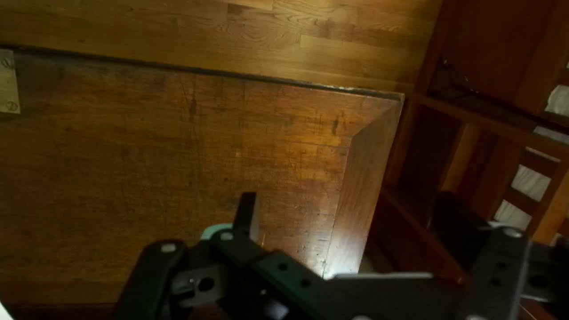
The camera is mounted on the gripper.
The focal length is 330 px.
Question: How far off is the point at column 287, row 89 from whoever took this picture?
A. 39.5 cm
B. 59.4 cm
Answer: A.

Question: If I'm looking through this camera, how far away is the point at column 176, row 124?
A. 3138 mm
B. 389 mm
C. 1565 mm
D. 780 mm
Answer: B.

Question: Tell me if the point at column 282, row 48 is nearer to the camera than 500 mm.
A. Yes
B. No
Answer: B.

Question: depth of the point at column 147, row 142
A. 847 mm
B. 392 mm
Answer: B.

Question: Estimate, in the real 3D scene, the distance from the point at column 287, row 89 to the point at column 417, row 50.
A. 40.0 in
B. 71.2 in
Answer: A.

